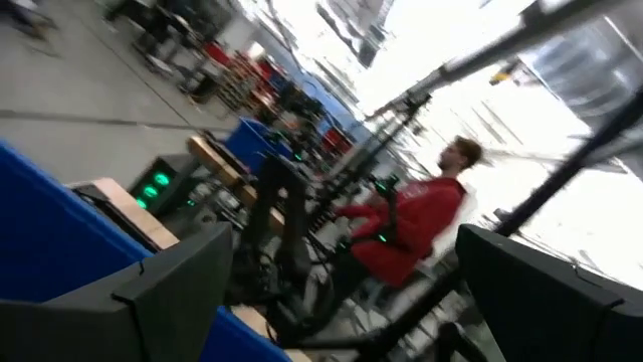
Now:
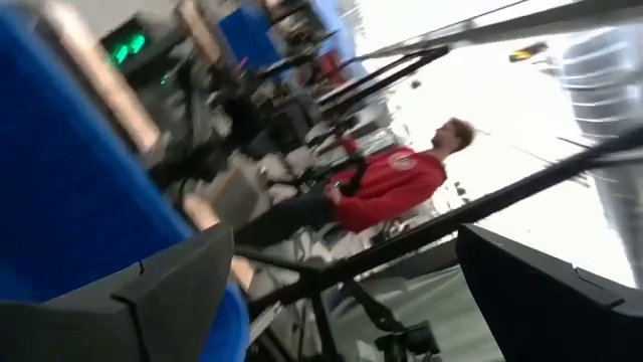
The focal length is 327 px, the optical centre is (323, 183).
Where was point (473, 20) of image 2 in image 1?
[445, 67]
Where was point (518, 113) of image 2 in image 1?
[522, 125]
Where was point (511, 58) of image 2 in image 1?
[492, 82]
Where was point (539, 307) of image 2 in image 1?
on the gripper
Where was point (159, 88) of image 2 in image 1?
[187, 211]
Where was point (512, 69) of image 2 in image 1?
[498, 90]
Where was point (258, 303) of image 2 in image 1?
out of view
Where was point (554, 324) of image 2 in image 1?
on the gripper
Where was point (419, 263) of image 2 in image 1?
hidden
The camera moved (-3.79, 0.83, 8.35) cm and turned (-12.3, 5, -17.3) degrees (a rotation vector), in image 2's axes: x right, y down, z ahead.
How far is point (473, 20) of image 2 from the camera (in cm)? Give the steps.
In image 1: (445, 67)
Lens distortion: small
Without the rotation = (445, 67) rotated by (12.3, -5, 17.3) degrees = (464, 29)
Shift in x = 464 - 473 = -9 px, too small to triangulate
Depth by eye ≈ 255.7 cm
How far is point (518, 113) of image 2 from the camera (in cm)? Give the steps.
In image 1: (522, 125)
Lens distortion: small
Without the rotation = (522, 125) rotated by (12.3, -5, 17.3) degrees = (511, 114)
Shift in x = 511 - 518 = -7 px, too small to triangulate
Depth by eye ≈ 353.1 cm
